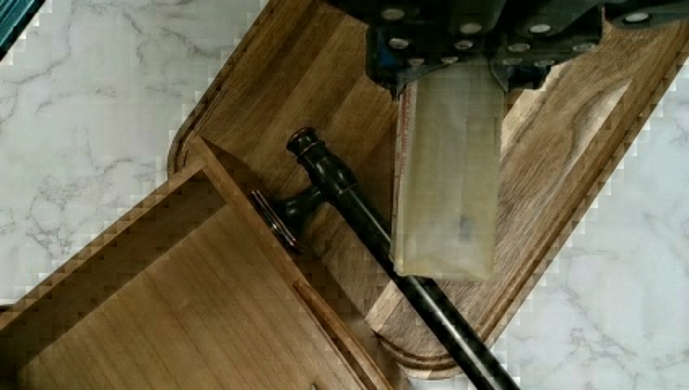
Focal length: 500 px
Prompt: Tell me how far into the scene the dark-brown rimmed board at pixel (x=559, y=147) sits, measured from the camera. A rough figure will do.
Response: Roughly 40cm.

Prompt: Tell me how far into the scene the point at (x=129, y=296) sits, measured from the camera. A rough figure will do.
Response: Roughly 41cm.

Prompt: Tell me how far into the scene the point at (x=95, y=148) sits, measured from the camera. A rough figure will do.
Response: Roughly 47cm.

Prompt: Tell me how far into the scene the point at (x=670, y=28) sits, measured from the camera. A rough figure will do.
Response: Roughly 40cm.

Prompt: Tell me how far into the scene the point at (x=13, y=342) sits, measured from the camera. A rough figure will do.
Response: Roughly 36cm.

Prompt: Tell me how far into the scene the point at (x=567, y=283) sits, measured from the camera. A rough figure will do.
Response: Roughly 39cm.

